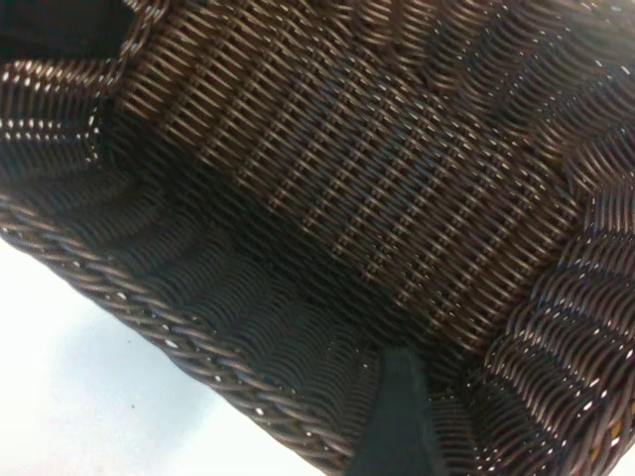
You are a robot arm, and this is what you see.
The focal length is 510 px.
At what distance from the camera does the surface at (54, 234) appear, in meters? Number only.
0.227
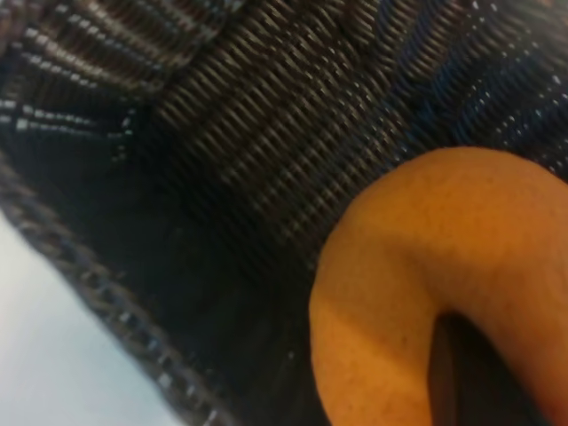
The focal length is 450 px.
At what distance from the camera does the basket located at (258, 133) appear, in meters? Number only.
0.290
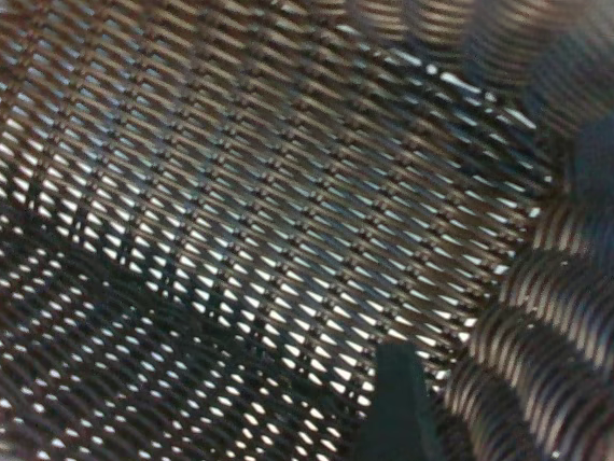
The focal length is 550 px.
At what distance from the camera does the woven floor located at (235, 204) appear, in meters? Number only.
0.307
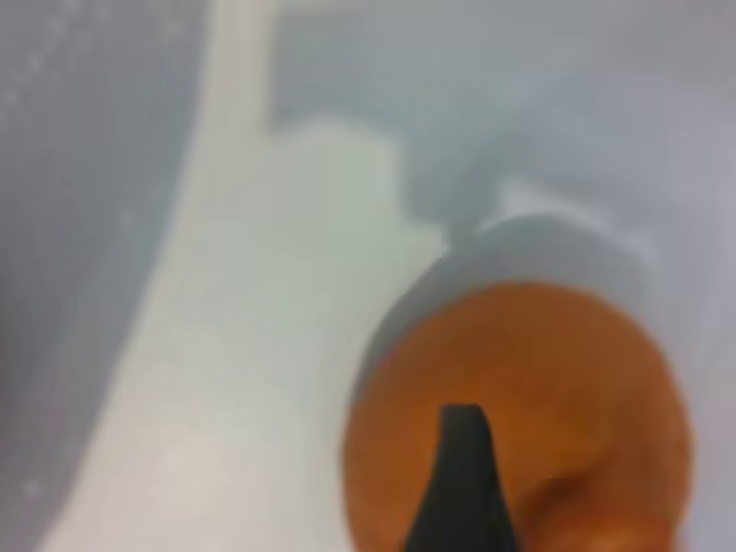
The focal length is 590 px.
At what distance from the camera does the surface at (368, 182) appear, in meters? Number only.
0.186
